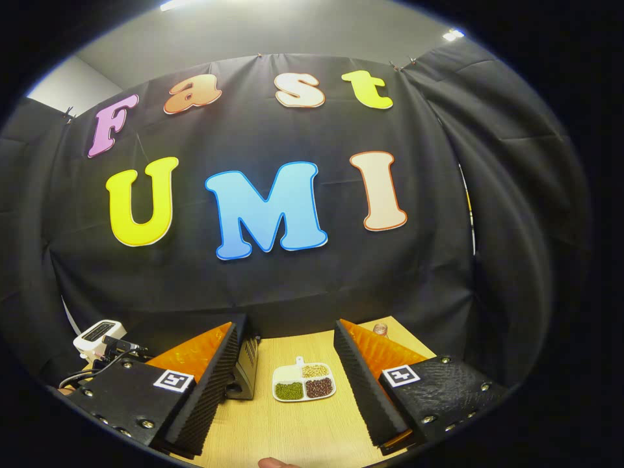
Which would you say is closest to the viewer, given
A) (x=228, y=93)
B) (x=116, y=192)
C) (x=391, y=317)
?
(x=116, y=192)

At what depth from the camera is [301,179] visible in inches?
22.72

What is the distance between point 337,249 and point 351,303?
22.2cm

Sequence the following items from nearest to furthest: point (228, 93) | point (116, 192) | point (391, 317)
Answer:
point (116, 192) < point (228, 93) < point (391, 317)

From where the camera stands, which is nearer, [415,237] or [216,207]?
[216,207]

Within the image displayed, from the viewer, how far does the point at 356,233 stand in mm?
624

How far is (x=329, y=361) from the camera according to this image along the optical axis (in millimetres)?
489

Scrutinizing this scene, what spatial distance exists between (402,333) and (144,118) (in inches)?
49.09

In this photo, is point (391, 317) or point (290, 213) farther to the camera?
point (391, 317)

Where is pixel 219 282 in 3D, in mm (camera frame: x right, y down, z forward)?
(-273, 165, 558)

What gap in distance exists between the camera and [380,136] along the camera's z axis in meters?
0.62

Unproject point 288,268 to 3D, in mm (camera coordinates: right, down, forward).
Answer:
(-68, 113, 595)

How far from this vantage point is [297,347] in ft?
1.87

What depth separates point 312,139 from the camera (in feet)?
1.89

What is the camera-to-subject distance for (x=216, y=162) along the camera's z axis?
524 mm

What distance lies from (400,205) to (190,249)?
0.68 m

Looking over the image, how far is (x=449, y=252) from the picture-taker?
68.3 cm

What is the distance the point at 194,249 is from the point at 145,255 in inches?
7.10

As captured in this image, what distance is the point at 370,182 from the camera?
61.8cm

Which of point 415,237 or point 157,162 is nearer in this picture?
point 157,162

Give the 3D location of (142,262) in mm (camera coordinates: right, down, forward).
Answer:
(-533, 101, 489)

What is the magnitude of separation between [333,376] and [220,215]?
0.59m

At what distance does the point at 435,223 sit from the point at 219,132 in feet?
2.65
